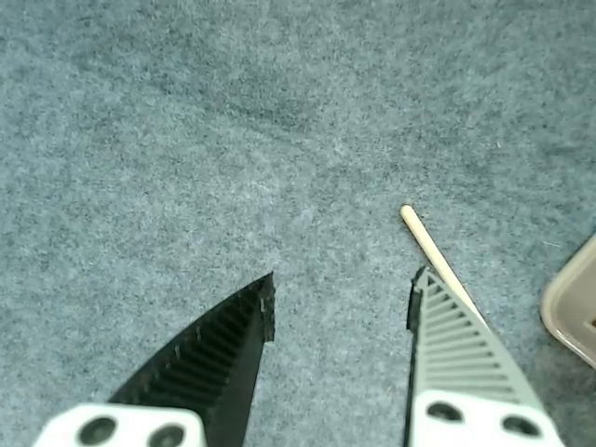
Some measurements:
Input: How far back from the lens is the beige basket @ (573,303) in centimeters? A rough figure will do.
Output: approximately 18 cm
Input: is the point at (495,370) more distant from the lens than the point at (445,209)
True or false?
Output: false
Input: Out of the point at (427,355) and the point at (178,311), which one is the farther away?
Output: the point at (178,311)
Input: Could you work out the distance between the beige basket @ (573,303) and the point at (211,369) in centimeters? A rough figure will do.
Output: approximately 16 cm
